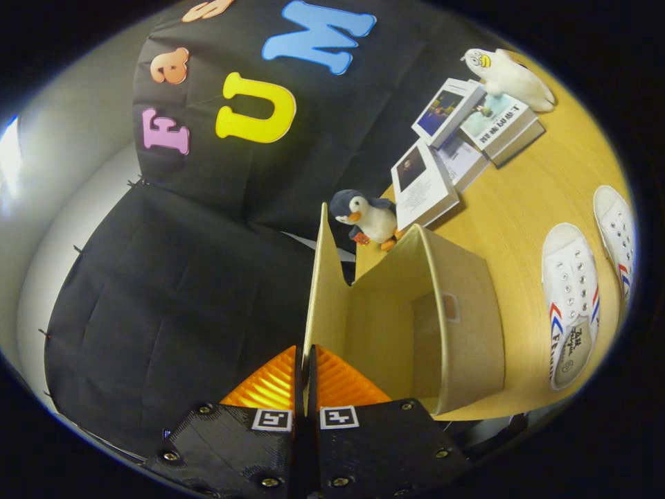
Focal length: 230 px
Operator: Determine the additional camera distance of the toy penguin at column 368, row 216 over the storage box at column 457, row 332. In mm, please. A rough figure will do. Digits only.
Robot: 420
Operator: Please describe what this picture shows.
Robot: A gripper with orange fingers is positioned near an open tan box on a wooden surface with plush toys, books and a pair of white shoes, beside a black backdrop bearing colorful letters.
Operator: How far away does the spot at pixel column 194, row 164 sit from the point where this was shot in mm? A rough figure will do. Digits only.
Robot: 883
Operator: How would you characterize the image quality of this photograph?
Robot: The image is adequately lit and reasonably clear, with strong fisheye distortion and dark edges.
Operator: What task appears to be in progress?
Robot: Possibly handling or approaching an open box
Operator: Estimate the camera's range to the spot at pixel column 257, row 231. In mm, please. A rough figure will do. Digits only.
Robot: 1163
